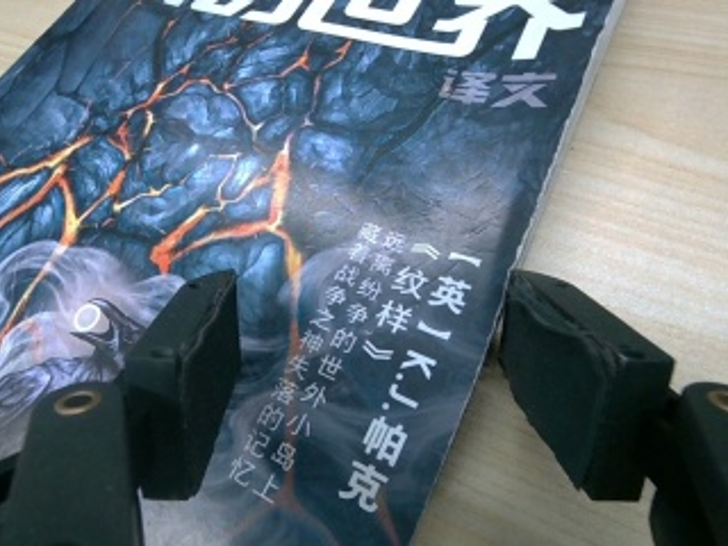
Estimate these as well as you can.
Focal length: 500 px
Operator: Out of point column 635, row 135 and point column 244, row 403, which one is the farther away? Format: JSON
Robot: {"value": "point column 635, row 135"}
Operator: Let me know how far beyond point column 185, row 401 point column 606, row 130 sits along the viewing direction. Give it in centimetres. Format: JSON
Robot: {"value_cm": 7.1}
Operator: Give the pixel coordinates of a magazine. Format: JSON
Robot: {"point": [221, 194]}
